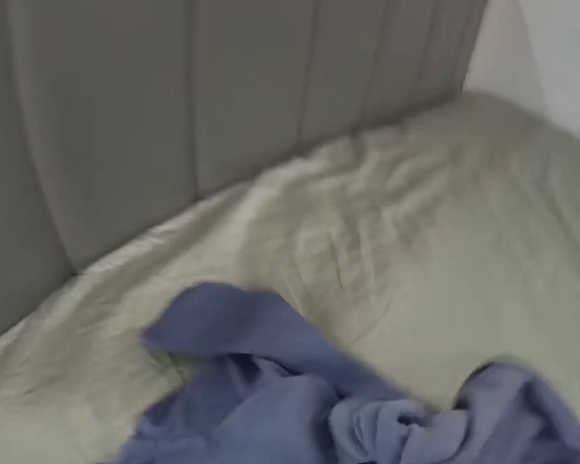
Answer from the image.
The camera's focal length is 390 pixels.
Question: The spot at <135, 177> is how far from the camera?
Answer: The camera is separated from the spot at <135, 177> by 36.4cm.

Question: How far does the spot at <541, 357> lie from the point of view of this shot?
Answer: The spot at <541, 357> lies at roughly 28.8cm from the camera.

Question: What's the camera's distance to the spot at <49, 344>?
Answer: The range from the camera to the spot at <49, 344> is 29.3cm.

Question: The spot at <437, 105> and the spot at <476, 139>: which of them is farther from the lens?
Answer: Looking at the spot at <437, 105> and the spot at <476, 139>, the one further back is the spot at <437, 105>.

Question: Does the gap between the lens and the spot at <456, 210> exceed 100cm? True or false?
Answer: False.

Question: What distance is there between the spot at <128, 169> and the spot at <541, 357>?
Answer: Straight-line distance, the spot at <128, 169> to the spot at <541, 357>: 41.9cm.

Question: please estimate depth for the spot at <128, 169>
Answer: The z-distance from the camera to the spot at <128, 169> is 35.4cm.

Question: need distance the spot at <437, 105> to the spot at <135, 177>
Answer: Measured in 3D, the distance from the spot at <437, 105> to the spot at <135, 177> is 66.3cm.

